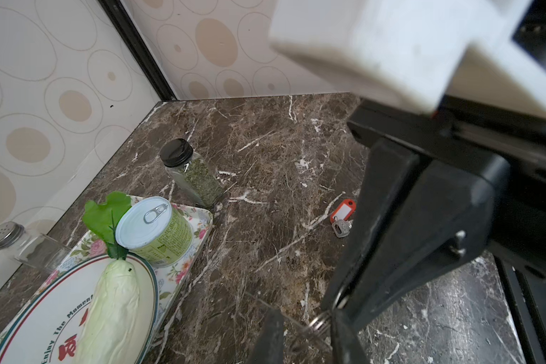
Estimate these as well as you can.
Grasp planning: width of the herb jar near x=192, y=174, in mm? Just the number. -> 53
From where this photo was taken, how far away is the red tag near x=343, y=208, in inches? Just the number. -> 14.0
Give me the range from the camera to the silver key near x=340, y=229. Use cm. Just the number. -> 33.6
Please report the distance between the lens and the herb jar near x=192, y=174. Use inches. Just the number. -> 13.8
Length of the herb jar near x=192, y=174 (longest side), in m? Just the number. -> 0.117
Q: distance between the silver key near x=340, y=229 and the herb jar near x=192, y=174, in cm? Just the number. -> 22.9
